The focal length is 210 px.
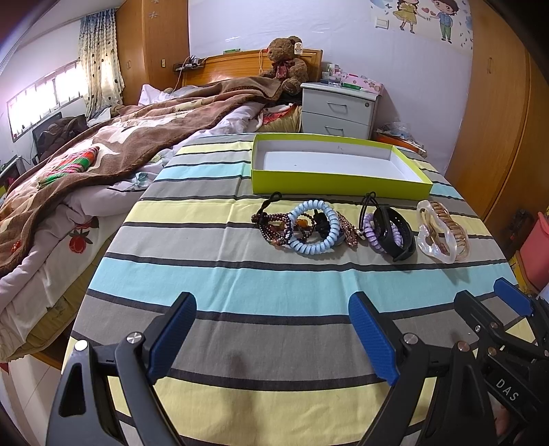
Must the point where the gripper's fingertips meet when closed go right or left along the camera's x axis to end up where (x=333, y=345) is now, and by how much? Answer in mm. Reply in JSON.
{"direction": "right", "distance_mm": 45}

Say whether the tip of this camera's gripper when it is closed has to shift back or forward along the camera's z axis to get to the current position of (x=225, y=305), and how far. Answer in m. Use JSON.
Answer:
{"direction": "forward", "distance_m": 0.028}

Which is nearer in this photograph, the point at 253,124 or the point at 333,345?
the point at 333,345

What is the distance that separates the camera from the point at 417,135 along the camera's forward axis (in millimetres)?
1078

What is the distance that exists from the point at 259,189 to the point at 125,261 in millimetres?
181

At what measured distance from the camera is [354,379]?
0.11 meters

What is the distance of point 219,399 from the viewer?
0.10m

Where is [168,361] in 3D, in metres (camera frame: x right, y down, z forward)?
(-0.044, 0.053, 0.071)

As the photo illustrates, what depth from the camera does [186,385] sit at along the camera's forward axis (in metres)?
0.11

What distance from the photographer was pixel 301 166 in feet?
1.03

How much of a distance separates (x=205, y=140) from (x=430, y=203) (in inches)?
17.26

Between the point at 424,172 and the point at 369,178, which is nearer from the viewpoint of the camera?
the point at 369,178

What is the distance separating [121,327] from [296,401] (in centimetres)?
15.0

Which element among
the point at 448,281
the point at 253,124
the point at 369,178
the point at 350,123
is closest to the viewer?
the point at 448,281

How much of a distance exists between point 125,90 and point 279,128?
2142 millimetres

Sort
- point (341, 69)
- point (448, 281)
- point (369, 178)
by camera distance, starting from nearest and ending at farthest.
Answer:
point (448, 281), point (369, 178), point (341, 69)

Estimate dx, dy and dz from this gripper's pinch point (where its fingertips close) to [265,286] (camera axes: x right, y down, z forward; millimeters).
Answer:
(-5, 7, 42)

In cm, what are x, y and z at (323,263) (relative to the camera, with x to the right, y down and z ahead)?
(4.7, 2.5, 18.9)

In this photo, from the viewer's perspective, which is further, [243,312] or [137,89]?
[137,89]

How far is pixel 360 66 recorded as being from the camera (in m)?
0.98

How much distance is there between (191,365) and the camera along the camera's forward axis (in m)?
0.12

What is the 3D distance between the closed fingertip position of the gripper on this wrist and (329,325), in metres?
0.06

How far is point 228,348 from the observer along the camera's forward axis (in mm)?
133

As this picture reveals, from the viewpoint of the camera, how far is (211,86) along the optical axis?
108.3cm

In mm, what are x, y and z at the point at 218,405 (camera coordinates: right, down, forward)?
(-35, 110, 102)

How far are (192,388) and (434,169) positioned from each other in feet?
1.86

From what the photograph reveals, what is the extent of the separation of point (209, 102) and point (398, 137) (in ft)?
3.79
